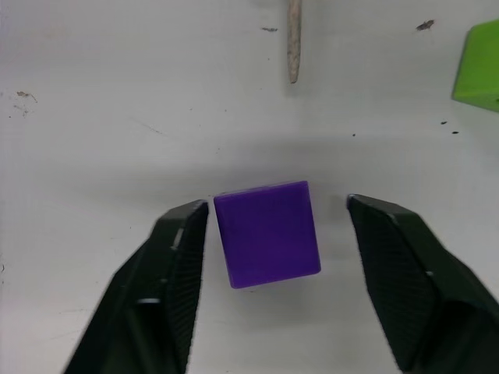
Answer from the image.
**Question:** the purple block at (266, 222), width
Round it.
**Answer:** 3 cm

